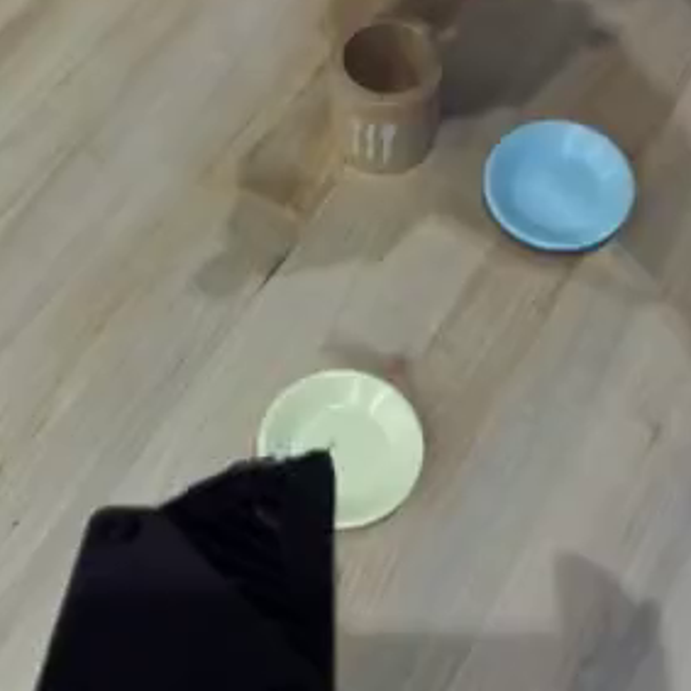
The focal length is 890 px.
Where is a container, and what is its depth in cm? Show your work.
Pixel: (391, 96)
Endpoints: (338, 95), (438, 95)
Span in pixels = 438 - 338 = 100 px
True span: about 5.0 cm
Distance from the camera = focal length * true span / span in pixels = 890 * 5.0 / 100 = 44.5 cm
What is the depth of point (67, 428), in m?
0.441
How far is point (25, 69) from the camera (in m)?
0.514
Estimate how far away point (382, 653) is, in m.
0.404
